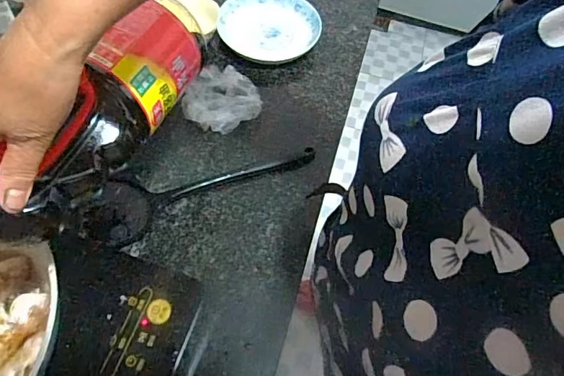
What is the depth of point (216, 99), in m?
0.640
